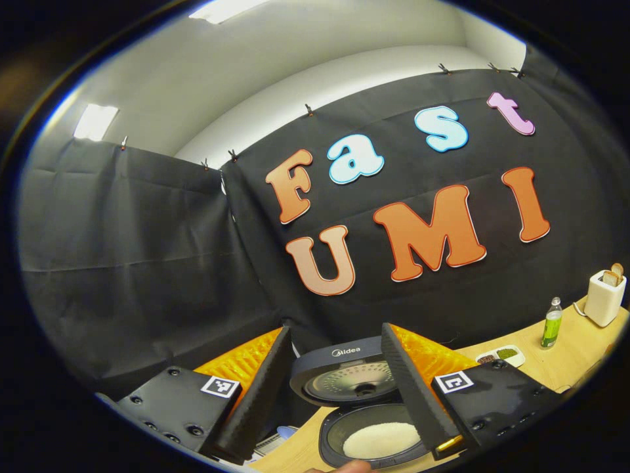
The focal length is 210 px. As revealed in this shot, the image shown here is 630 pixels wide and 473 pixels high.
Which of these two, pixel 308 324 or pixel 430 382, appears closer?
pixel 430 382

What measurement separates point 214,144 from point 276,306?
1545 mm

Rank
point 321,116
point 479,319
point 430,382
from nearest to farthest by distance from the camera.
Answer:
point 430,382 → point 479,319 → point 321,116

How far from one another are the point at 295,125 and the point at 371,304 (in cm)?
115.2

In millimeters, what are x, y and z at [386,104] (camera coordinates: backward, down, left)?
(-797, -745, -335)

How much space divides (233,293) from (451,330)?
3.157 feet

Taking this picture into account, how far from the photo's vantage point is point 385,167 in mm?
791

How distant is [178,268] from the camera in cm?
70.4

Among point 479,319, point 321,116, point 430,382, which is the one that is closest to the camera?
point 430,382

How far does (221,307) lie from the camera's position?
2.597 feet

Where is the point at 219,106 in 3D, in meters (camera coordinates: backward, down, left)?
(-1.399, -1.323, 0.887)

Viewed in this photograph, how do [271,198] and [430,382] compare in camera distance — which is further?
[271,198]

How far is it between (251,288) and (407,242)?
2.564 ft

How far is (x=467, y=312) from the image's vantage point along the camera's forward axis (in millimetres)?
593

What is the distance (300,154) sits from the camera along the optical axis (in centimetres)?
101.2

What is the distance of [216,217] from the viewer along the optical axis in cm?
107.6

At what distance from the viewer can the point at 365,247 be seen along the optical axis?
82.3 centimetres

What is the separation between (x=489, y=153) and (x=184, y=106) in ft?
6.873

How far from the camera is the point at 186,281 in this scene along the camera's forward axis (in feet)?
2.331

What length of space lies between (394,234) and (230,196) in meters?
1.002

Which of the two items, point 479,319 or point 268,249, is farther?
point 268,249

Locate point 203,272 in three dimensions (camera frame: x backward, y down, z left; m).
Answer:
(-0.809, 0.177, 0.489)

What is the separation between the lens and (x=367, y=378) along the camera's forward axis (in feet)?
0.840
